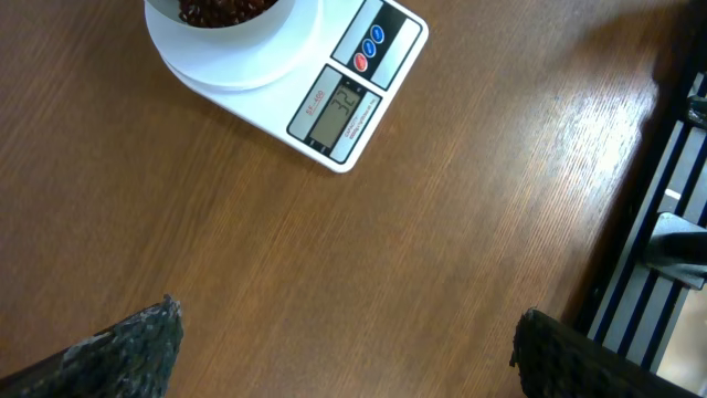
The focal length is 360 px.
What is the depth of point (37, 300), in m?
0.30
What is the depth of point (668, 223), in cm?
28.5
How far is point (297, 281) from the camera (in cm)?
30.3
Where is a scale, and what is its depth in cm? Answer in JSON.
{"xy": [303, 70], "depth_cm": 29.7}
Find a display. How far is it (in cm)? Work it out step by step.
Pixel: (345, 101)
Edges: (320, 142), (350, 90)
Size in pixels = √((350 − 320)² + (142 − 90)²) = 60 px
Physical size ≈ 5.1 cm
Distance = focal length × physical size ÷ size in pixels = 360 × 5.1 ÷ 60 = 30.6 cm
